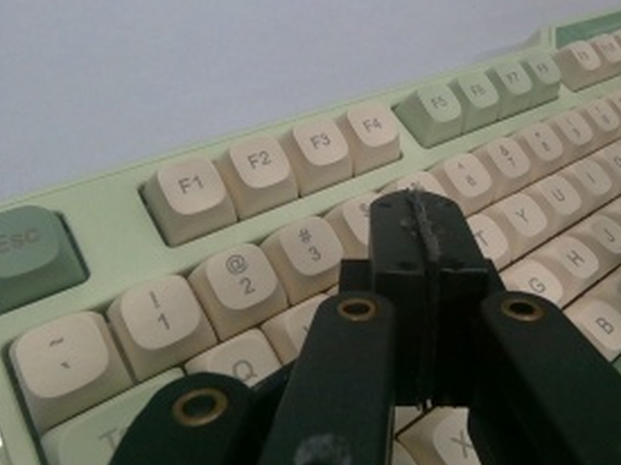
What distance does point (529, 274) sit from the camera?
13.3 cm

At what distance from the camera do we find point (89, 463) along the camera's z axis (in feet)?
0.299

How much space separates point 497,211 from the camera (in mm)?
144

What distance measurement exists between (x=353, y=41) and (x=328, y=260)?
0.154 metres

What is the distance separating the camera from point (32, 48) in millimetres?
197

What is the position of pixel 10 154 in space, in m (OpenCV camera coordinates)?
(-0.096, -0.025, 0.167)

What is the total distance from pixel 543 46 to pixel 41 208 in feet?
0.669

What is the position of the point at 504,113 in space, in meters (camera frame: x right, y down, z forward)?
(0.071, -0.043, 0.173)

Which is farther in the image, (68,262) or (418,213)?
(68,262)

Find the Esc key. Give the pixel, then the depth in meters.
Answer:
(23, 256), 0.106 meters

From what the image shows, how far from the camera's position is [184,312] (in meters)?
0.107

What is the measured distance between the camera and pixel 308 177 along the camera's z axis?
0.447 ft

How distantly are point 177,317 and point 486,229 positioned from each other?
3.43 inches

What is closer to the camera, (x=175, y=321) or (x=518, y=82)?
(x=175, y=321)

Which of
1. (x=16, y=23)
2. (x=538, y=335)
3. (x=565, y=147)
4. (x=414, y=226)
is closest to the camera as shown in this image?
(x=538, y=335)

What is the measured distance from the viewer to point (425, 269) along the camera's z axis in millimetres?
76

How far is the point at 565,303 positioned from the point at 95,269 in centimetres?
12.4

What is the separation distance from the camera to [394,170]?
15.0 cm
